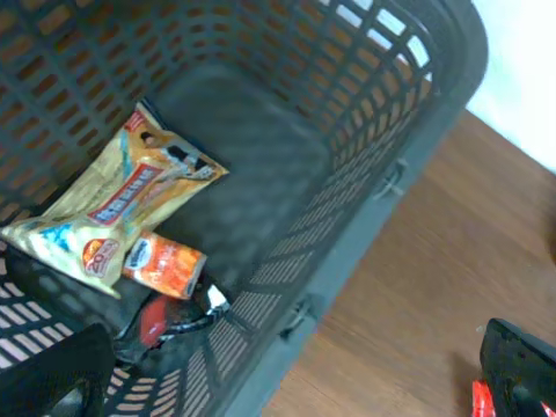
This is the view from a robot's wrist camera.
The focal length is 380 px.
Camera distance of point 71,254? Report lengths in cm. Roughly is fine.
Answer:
36 cm
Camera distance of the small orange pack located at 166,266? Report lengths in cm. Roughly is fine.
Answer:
38 cm
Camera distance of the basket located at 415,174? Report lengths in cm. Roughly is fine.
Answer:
23 cm
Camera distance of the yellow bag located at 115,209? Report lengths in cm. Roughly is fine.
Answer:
39 cm
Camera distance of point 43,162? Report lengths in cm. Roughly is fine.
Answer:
38 cm
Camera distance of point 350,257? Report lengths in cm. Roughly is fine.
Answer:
22 cm
